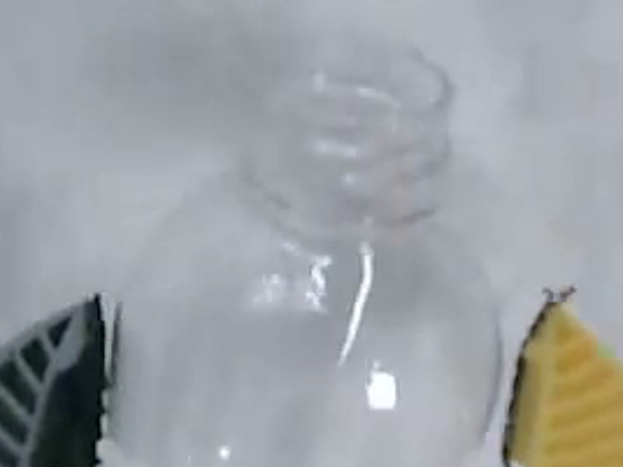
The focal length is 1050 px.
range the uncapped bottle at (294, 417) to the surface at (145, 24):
56 millimeters
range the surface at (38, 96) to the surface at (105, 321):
31 millimeters
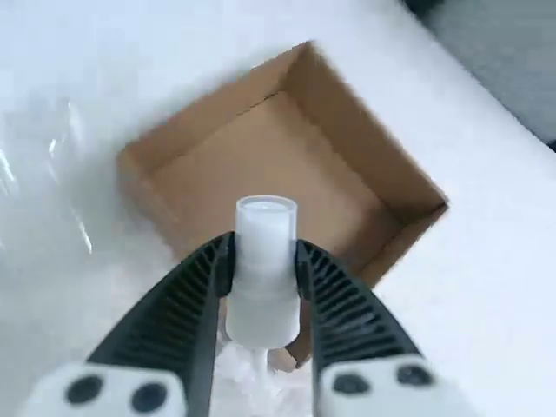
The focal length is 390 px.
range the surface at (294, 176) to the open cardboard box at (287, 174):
7 millimeters
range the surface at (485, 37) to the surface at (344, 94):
231 millimeters
